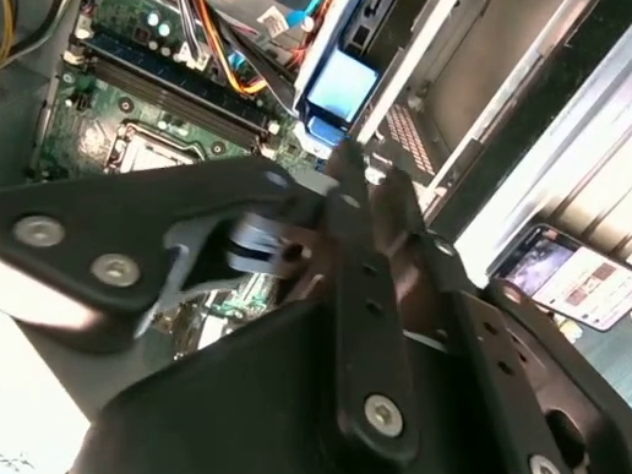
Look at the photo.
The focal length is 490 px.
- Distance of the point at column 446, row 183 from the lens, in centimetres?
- About 22.7 cm
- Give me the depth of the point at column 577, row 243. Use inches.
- About 17.0 in
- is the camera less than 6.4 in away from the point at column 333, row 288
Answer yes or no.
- Yes
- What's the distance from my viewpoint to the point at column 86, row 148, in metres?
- About 0.386 m
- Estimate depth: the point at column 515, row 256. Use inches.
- About 17.3 in
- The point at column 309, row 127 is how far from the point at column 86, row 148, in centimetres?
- About 24.4 cm
